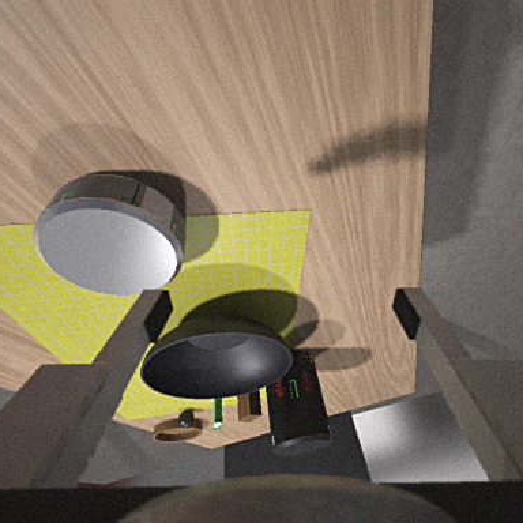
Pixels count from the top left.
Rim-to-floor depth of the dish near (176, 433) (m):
0.012
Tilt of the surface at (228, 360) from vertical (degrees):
54
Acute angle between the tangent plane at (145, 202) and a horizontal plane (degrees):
90
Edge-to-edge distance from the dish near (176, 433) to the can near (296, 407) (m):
0.214
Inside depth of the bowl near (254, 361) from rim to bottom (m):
0.044
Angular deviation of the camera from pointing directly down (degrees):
46
